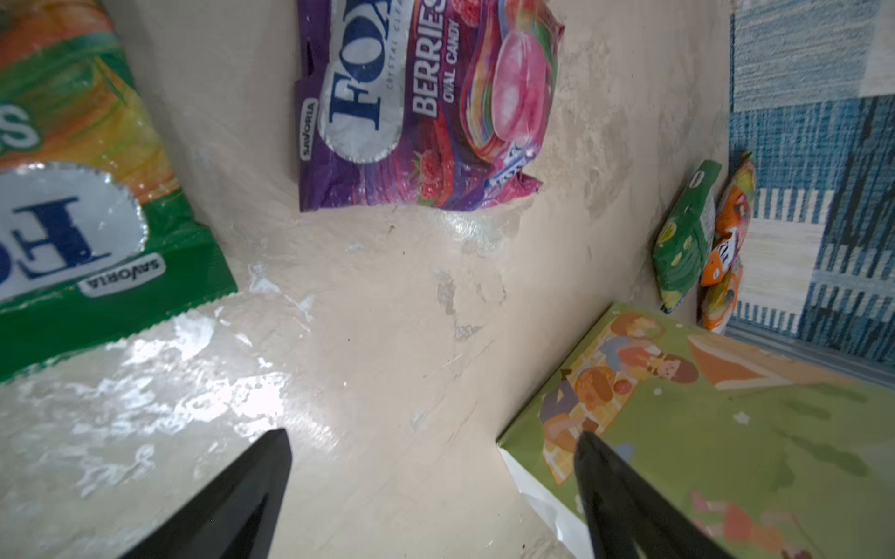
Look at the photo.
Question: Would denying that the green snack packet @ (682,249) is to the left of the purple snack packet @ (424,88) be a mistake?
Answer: no

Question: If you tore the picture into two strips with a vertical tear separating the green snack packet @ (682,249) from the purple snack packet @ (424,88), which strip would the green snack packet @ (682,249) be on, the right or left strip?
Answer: right

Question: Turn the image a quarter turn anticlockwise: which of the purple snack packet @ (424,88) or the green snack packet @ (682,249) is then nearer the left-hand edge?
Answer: the purple snack packet

